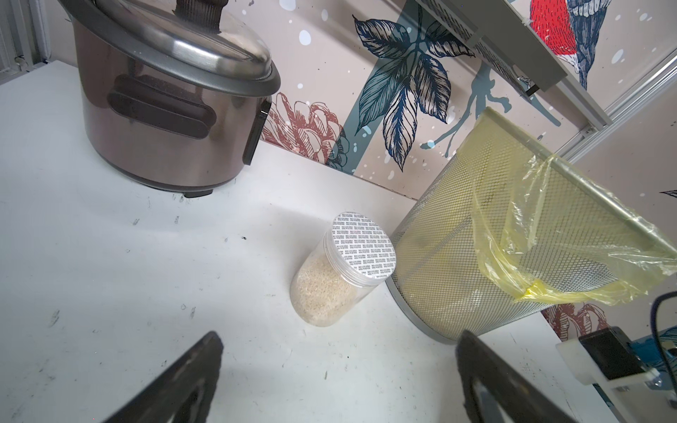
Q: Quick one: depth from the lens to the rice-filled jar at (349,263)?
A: 0.230 metres
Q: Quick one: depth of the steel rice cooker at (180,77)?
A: 0.210 metres
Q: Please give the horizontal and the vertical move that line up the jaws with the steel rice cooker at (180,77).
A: left 0.139 metres / up 0.089 metres
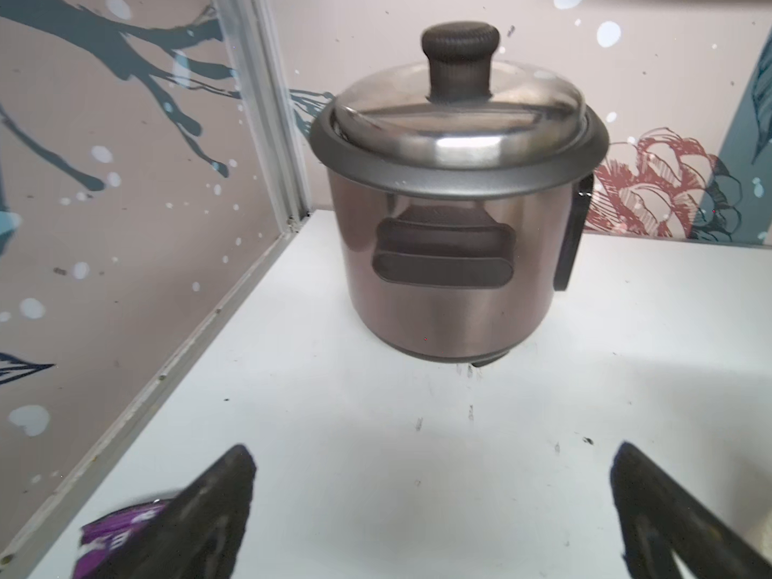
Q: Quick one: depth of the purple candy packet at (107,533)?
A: 0.205 metres
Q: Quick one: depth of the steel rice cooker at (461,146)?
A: 0.193 metres
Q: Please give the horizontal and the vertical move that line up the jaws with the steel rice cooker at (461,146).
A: right 0.017 metres / up 0.049 metres
